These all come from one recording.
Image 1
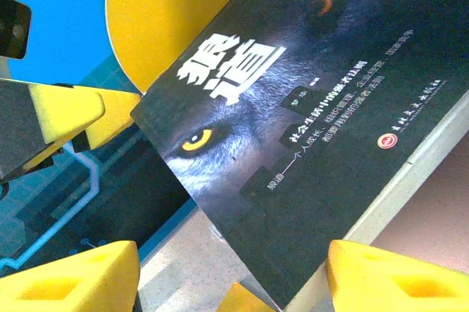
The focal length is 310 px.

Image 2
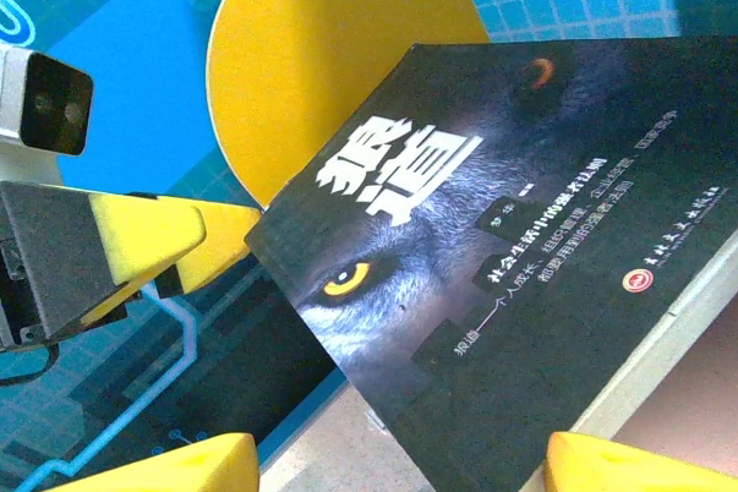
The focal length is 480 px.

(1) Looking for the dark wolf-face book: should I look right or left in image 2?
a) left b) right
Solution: b
